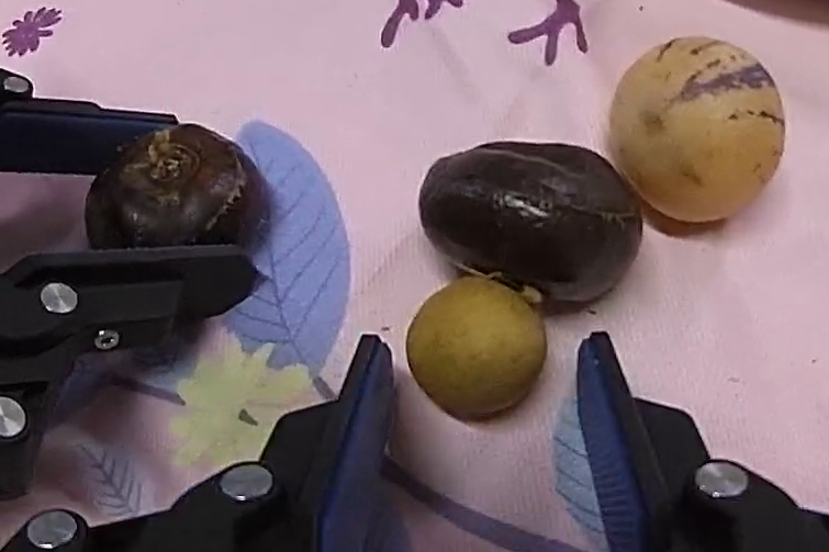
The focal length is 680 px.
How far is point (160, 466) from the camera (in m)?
0.119
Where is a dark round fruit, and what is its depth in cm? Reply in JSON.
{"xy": [175, 187], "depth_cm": 13.8}
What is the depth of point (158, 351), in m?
0.135
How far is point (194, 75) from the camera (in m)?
0.188
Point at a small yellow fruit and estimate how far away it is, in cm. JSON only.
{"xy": [477, 346], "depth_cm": 11.4}
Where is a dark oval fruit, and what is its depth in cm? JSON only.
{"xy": [531, 220], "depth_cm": 12.0}
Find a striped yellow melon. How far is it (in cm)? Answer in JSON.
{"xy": [696, 128], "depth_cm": 13.2}
